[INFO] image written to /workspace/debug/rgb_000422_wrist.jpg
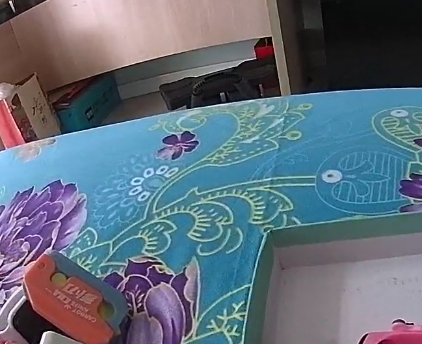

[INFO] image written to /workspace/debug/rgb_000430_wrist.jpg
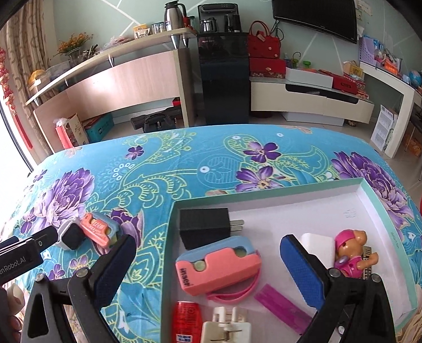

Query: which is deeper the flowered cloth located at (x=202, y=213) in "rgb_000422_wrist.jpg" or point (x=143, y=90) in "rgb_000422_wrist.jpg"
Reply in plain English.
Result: Between the flowered cloth located at (x=202, y=213) in "rgb_000422_wrist.jpg" and point (x=143, y=90) in "rgb_000422_wrist.jpg", the one lying at greater depth is point (x=143, y=90) in "rgb_000422_wrist.jpg".
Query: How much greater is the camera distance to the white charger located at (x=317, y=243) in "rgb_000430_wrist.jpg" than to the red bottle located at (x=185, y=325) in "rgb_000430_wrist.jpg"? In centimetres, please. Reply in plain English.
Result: The extra depth of the white charger located at (x=317, y=243) in "rgb_000430_wrist.jpg" over the red bottle located at (x=185, y=325) in "rgb_000430_wrist.jpg" is 3.8 centimetres.
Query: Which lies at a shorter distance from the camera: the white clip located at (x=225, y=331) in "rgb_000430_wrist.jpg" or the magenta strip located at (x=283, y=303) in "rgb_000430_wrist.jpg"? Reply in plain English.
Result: The nearer to the camera, of the white clip located at (x=225, y=331) in "rgb_000430_wrist.jpg" and the magenta strip located at (x=283, y=303) in "rgb_000430_wrist.jpg", is the white clip.
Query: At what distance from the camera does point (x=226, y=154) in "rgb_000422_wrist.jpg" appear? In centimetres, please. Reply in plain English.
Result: Point (x=226, y=154) in "rgb_000422_wrist.jpg" lies at roughly 34.7 centimetres from the camera.
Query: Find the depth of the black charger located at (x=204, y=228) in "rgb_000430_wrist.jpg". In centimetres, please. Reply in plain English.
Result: Relative to the camera, the black charger located at (x=204, y=228) in "rgb_000430_wrist.jpg" sits at a depth of 15.8 centimetres.
